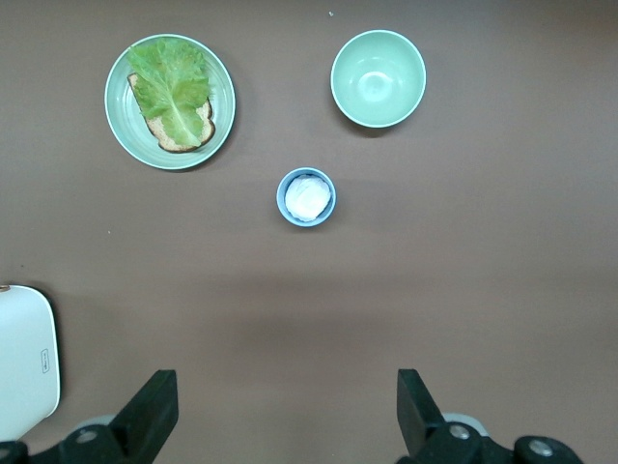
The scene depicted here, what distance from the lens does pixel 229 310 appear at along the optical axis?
2.059 ft

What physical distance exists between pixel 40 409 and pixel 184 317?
0.26m

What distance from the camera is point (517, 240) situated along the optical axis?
1.992 ft

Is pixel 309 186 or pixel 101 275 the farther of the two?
pixel 101 275

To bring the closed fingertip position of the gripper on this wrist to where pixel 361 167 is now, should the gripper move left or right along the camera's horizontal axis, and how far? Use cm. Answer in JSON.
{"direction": "right", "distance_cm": 8.9}

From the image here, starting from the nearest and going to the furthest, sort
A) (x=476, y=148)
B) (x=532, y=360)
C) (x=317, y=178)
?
(x=317, y=178) < (x=476, y=148) < (x=532, y=360)

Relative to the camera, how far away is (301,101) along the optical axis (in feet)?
1.92

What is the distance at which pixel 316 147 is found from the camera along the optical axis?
594mm

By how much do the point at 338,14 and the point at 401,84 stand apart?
0.14 meters

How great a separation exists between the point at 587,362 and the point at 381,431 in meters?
0.37

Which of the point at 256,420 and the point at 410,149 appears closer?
the point at 410,149

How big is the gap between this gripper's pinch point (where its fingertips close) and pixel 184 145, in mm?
459

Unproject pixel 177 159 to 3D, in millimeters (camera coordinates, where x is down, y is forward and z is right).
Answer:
(-120, 588, -213)

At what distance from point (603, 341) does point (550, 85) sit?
432mm

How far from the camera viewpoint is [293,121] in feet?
1.93

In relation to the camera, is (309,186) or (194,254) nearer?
(309,186)

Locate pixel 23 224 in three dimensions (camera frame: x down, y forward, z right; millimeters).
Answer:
(-19, 615, -479)

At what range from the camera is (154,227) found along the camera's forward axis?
0.61 m

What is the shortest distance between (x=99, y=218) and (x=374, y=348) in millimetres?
504

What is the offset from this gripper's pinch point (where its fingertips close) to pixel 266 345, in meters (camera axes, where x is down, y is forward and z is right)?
(0.123, 0.470, -0.068)

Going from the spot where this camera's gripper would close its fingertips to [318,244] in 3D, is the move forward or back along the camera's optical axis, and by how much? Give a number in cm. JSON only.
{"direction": "forward", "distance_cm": 44.8}

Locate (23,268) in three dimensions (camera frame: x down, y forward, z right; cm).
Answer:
(5.4, 62.4, -48.6)

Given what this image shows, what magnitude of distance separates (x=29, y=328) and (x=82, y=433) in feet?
1.97

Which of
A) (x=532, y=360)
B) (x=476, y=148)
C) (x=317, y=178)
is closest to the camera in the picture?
(x=317, y=178)

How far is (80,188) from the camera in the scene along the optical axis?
0.61m

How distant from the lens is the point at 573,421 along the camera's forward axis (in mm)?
643

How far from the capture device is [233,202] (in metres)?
0.61
